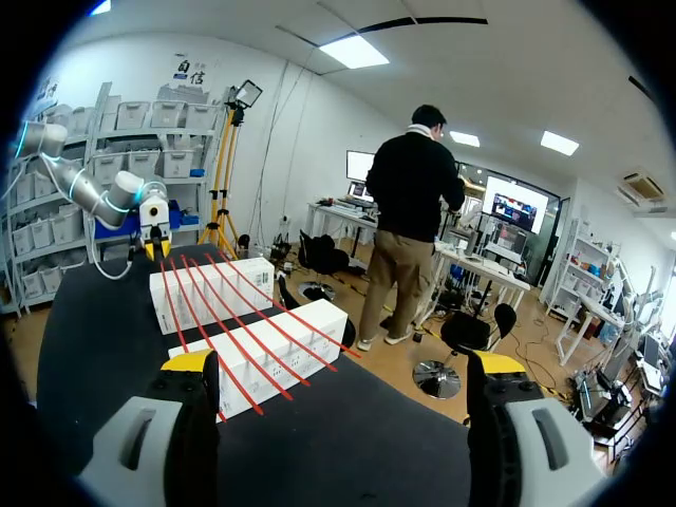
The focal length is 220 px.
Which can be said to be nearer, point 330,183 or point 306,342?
point 306,342

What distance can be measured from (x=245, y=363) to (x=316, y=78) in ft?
11.404

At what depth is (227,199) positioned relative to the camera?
2263 millimetres

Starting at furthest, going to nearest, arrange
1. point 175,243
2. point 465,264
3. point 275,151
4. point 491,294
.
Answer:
point 491,294, point 275,151, point 175,243, point 465,264

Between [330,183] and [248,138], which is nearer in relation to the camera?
[248,138]

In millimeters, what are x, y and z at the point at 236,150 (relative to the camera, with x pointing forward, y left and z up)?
(2090, 1216, 1222)

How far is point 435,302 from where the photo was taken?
6.818 feet

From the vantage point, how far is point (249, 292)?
45.0cm

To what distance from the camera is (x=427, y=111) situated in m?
1.017

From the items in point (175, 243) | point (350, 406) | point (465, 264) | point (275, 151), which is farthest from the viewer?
point (275, 151)

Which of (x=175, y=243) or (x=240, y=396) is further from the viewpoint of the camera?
(x=175, y=243)

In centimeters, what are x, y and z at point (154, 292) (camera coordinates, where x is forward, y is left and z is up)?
(28.9, 33.9, -6.0)

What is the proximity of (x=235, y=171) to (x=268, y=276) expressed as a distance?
2.281m

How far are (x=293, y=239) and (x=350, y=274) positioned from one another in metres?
1.133

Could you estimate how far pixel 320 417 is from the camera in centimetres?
26.9

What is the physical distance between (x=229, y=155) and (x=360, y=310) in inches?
78.85

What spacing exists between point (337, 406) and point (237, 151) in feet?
8.588

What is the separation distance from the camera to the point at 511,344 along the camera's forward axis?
1.729 m

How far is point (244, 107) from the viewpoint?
59.39 inches

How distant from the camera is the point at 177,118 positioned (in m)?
1.175

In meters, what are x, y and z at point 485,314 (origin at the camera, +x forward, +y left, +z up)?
(2.306, -1.761, -0.690)

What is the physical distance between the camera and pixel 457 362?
4.907ft

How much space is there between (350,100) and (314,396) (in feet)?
12.957
